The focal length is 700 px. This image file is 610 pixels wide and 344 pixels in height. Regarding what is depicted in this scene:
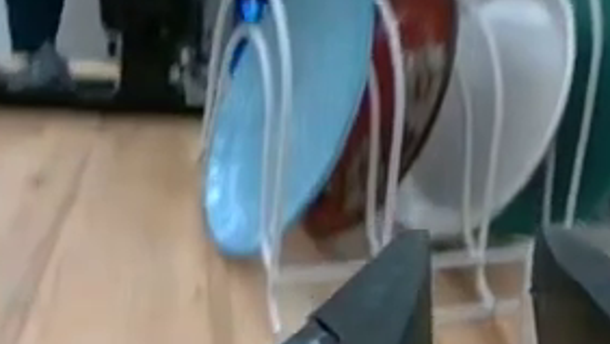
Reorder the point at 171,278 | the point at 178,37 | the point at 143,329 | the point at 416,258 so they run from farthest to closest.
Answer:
the point at 178,37 → the point at 171,278 → the point at 143,329 → the point at 416,258

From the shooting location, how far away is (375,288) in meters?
0.08

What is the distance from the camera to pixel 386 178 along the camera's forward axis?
0.47 m

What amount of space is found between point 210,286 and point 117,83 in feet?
1.19

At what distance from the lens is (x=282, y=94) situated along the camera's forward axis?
1.394 feet

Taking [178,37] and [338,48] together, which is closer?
[338,48]

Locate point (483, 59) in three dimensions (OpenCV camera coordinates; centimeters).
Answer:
(12.2, -7.7, 46.1)

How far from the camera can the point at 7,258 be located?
0.47 m

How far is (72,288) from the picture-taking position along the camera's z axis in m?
0.44

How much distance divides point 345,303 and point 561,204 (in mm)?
448

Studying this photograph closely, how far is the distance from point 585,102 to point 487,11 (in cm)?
13.7

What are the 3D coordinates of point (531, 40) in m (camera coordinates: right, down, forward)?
(0.164, -0.096, 0.486)

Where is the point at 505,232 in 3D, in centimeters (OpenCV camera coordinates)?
(15.1, 4.6, 51.2)

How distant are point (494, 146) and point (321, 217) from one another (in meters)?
0.14

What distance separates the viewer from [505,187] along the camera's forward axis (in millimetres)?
455

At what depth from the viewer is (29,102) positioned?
709 mm

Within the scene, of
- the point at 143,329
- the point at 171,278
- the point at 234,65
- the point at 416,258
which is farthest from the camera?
the point at 234,65

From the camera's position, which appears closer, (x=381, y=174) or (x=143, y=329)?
(x=143, y=329)

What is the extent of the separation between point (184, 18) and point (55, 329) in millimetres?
375

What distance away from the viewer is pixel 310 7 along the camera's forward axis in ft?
1.56

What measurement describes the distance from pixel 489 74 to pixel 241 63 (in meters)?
0.18

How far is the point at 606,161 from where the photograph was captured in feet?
1.53
